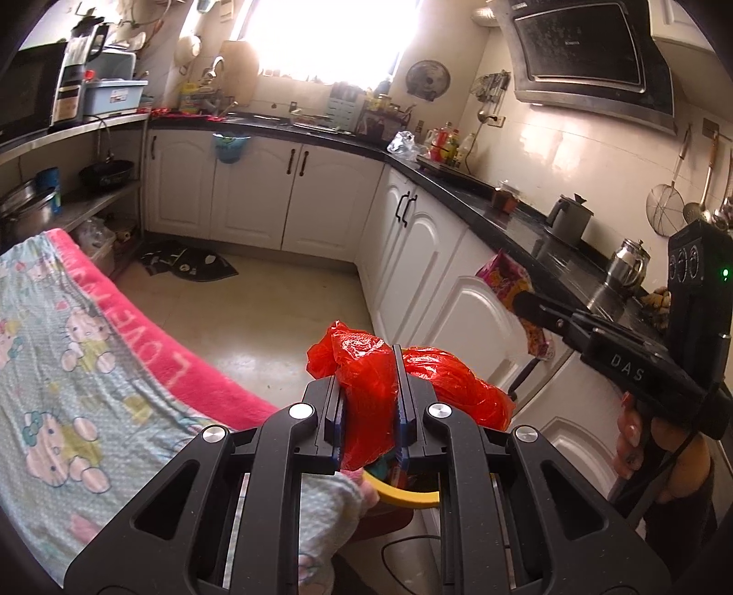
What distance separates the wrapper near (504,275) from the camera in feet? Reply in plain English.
Somewhere near 0.6 ft.

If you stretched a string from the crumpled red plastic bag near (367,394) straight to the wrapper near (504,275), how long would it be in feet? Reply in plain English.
About 0.4 ft.

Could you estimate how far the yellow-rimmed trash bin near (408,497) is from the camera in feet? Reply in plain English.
Depth: 0.9 ft.

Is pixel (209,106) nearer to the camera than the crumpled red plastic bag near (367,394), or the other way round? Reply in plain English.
The crumpled red plastic bag near (367,394) is closer.

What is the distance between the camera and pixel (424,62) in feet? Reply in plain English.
I'd say 4.6 ft.

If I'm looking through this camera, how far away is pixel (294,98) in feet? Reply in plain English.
It's 4.8 ft away.

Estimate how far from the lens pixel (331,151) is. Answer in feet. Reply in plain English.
The camera is 4.0 ft from pixel (331,151).

